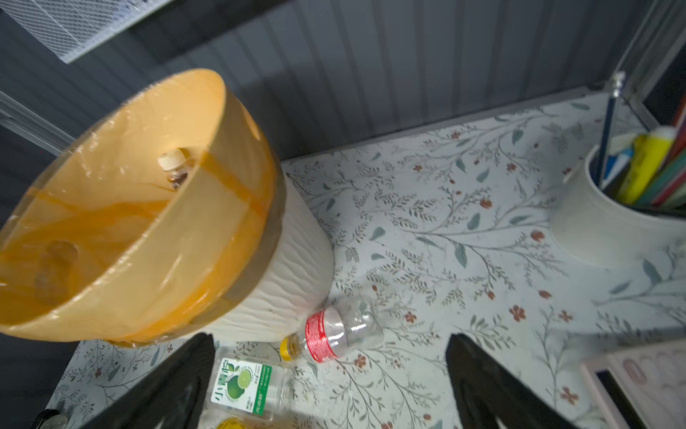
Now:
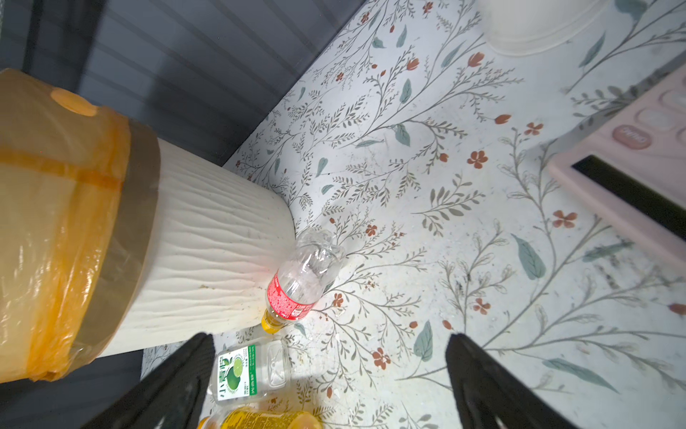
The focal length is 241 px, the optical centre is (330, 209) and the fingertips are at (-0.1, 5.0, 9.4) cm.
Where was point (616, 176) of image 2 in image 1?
[620, 394]
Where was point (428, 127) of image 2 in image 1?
[485, 262]
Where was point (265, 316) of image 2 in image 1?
[286, 344]
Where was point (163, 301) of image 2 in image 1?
[241, 314]
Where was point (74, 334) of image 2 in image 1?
[178, 325]
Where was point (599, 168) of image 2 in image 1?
[612, 385]
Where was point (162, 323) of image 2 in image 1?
[225, 329]
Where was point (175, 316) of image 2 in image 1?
[238, 327]
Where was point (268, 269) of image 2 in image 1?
[308, 306]
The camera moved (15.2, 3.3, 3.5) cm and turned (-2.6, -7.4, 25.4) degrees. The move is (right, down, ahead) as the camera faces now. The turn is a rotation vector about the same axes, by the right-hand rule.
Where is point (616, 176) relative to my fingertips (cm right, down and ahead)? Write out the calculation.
In image 1: (620, 394)
Lens distortion: small
With the camera's turn undone = (620, 394) rotated by (2.6, 7.4, -25.4) degrees = (766, 240)
Parallax in x = 766 - 616 = 150 px
Pixels from centre = 766 - 330 = 436 px
Depth = (focal length * move right - pixels from centre * move ahead) / parallax = (241 * 15.2 - 436 * 3.5) / 150 = (3663.2 - 1526) / 150 = 2137.2 / 150 = 14.2 cm
Right of the camera: about 16.9 cm
Down from the camera: about -1.8 cm
From the fingertips = (right, down, depth) - fingertips = (16.9, -1.8, 14.2) - (-0.1, 5.0, 9.4) = (17.0, -6.8, 4.8) cm
Would the fingertips close on that exact spot? no
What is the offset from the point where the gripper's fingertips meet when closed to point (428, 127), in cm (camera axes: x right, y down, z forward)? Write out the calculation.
In image 1: (485, 262)
Lens distortion: small
With the camera's turn undone = (485, 262) rotated by (2.6, 7.4, -25.4) degrees = (538, 170)
Parallax in x = 538 - 428 = 110 px
Pixels from centre = 538 - 330 = 208 px
Depth = (focal length * move right - pixels from centre * move ahead) / parallax = (241 * 15.2 - 208 * 3.5) / 110 = (3663.2 - 728) / 110 = 2935.2 / 110 = 26.7 cm
Right of the camera: about 10.8 cm
Down from the camera: about -8.5 cm
From the fingertips = (right, down, depth) - fingertips = (10.8, -8.5, 26.7) - (-0.1, 5.0, 9.4) = (10.9, -13.5, 17.3) cm
Would the fingertips close on that exact spot? no
